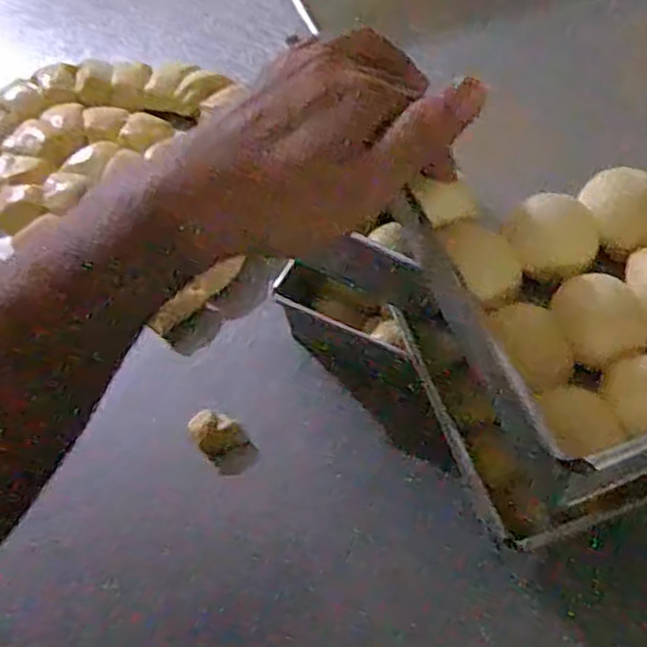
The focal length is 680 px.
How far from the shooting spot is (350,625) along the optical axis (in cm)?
46.0

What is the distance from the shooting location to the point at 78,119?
0.70 m

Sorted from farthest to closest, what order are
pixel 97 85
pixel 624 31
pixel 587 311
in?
1. pixel 97 85
2. pixel 624 31
3. pixel 587 311

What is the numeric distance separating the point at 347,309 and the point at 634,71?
28.0 cm

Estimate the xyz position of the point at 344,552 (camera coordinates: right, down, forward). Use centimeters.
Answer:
(1.5, 16.7, 48.8)

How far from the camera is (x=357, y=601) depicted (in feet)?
1.54

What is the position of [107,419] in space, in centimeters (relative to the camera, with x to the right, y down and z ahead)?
(-15.1, 7.0, 51.3)

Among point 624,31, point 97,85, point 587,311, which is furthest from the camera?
point 97,85

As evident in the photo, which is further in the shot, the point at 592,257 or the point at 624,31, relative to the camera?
the point at 624,31

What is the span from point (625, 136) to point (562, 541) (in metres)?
0.32

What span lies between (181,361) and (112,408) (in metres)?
0.06

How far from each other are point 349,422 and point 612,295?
27.9 centimetres

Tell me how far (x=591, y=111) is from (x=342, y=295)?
23.6 centimetres

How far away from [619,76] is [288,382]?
0.34 m

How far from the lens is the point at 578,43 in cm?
50.5

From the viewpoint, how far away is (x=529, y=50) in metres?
0.51

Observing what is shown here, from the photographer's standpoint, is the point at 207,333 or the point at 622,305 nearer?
the point at 622,305

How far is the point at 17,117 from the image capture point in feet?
2.31

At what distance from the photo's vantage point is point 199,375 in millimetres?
546

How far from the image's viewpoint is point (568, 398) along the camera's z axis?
26.6 cm

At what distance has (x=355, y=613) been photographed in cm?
46.5

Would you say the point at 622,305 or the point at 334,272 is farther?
the point at 334,272

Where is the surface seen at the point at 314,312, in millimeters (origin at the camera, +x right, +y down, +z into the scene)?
(-5, -8, 528)
